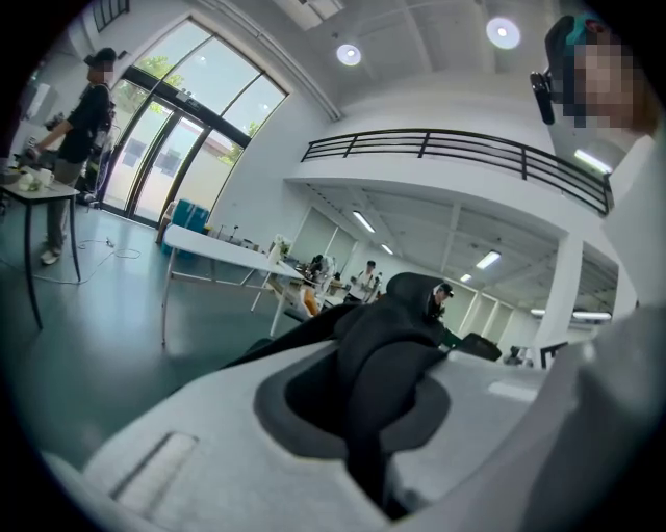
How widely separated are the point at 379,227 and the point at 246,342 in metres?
4.36

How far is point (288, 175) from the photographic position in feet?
11.49

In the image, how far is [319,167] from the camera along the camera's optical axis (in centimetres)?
291.6

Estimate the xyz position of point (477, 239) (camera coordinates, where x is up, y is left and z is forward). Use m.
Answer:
(0.461, -2.548, 2.320)

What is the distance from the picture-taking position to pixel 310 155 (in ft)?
11.33

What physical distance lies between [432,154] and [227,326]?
334.5 centimetres

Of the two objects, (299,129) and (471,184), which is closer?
(471,184)

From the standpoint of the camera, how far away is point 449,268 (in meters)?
4.77

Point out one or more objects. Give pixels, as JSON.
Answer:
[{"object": "person", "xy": [90, 113]}]

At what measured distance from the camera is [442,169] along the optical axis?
1578mm

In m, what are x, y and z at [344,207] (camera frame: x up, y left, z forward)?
(1.715, -0.196, 4.530)

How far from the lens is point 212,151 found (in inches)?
92.24

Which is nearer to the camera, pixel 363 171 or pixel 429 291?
pixel 429 291

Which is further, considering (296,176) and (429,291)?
(296,176)

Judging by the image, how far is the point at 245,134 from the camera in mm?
2588

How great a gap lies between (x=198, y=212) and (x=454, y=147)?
12.965 ft

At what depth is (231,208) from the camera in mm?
3007

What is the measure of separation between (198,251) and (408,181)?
2.27 metres
